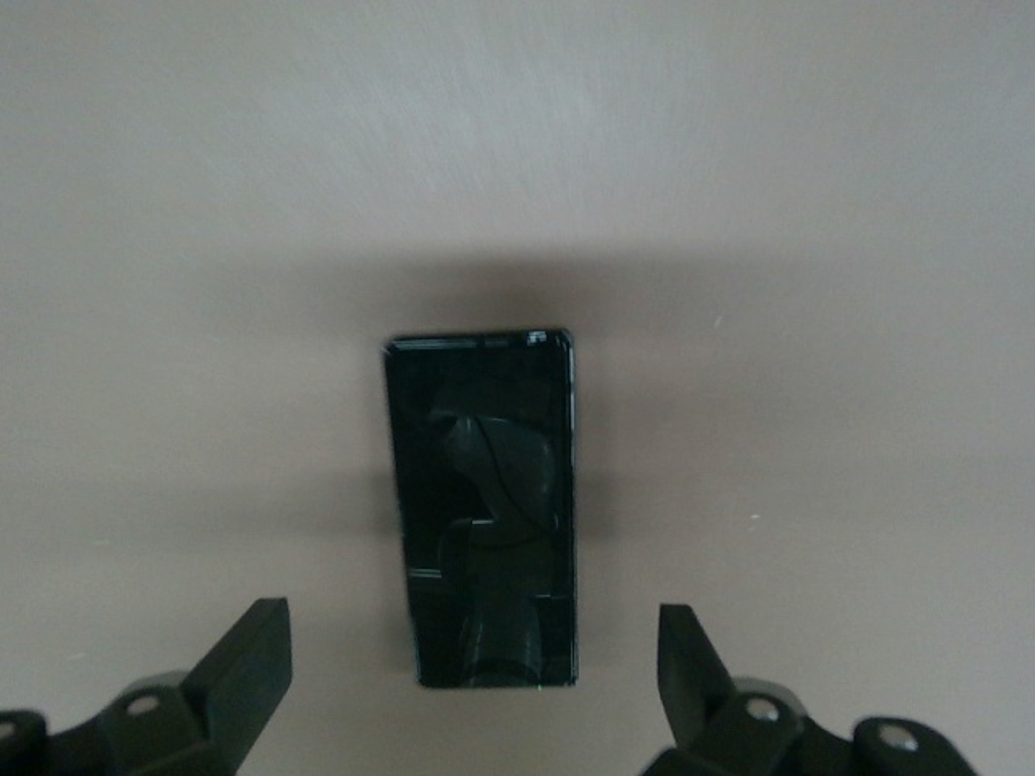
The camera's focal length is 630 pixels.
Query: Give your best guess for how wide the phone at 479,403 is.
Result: About 7 centimeters.
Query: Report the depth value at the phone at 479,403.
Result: About 24 centimeters.
